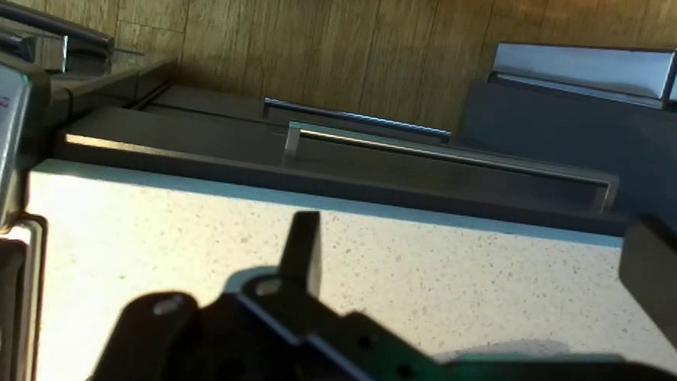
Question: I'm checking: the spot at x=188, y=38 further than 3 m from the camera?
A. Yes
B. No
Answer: B

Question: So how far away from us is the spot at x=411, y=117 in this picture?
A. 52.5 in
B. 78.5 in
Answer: A

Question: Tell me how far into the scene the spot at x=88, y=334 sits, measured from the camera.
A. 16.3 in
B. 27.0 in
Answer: A

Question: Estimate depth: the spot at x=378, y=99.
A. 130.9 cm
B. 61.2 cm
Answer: A

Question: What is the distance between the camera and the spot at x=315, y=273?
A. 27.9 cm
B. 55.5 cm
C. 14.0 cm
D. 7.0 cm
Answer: C

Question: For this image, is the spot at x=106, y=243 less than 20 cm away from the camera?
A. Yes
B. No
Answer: B

